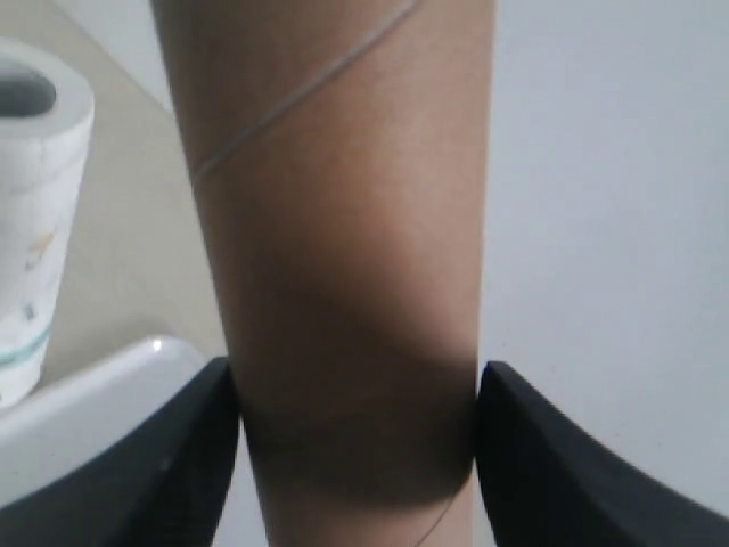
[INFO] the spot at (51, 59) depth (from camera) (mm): 299
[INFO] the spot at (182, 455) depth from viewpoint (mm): 80
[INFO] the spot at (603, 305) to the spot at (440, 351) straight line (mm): 442
